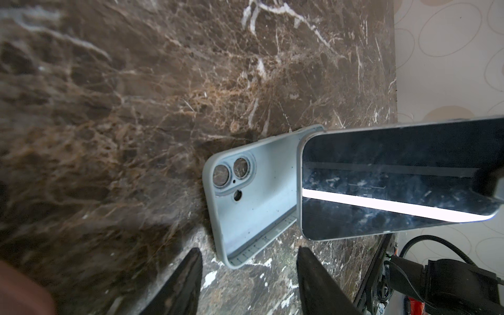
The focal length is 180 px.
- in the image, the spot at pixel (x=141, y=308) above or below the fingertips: Below.
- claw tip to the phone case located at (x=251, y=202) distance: 45 mm.
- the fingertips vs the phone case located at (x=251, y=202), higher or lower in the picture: Lower.
